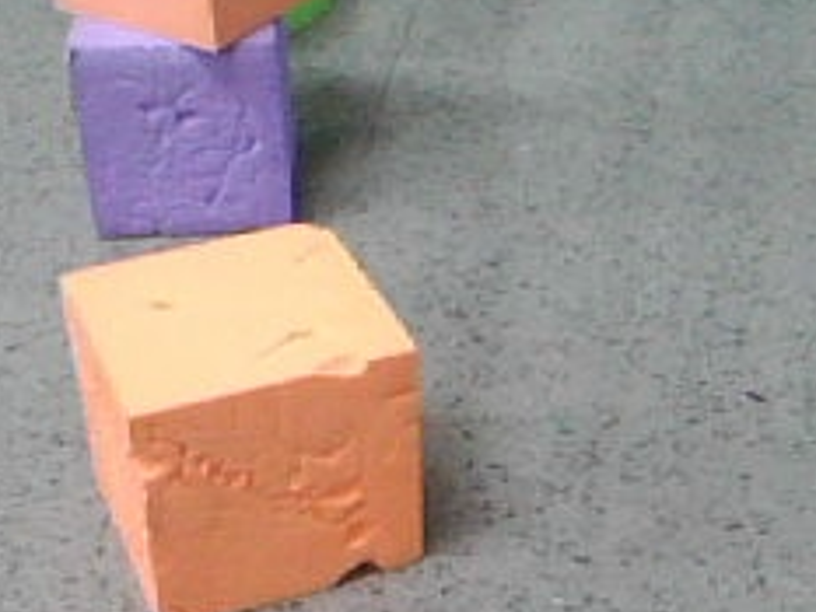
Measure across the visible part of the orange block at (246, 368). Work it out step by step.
Actual size ≈ 8.0 cm
Edge pixels: (217, 242), (299, 593)
Size in pixels = √((299 - 217)² + (593 - 242)²) = 360 px
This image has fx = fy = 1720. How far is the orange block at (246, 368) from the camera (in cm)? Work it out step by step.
Depth = focal length × actual size / size in pixels = 1720 × 8.0 / 360 = 38.2 cm
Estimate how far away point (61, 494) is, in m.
0.42
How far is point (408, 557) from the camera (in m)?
0.39
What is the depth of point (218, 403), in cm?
34.5
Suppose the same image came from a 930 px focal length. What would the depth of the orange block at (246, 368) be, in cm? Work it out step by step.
Depth = focal length × actual size / size in pixels = 930 × 8.0 / 360 = 20.7 cm
